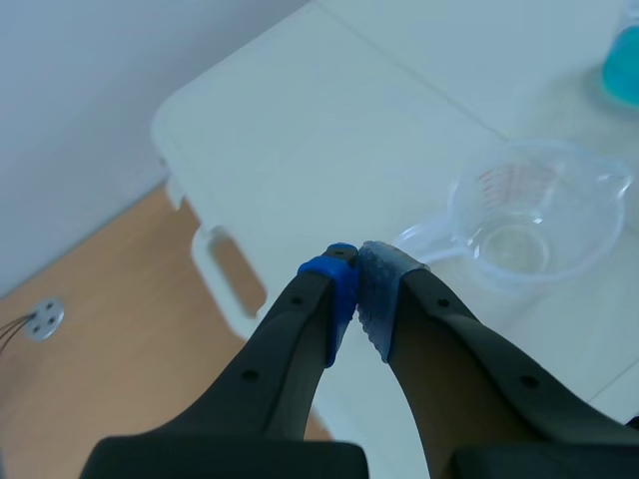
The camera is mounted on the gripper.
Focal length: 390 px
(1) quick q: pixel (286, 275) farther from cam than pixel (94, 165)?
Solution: No.
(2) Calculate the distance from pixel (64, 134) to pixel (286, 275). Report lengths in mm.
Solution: ~470 mm.
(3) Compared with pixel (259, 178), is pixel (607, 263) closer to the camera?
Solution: Yes.
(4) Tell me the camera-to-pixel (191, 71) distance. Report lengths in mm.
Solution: ~630 mm.
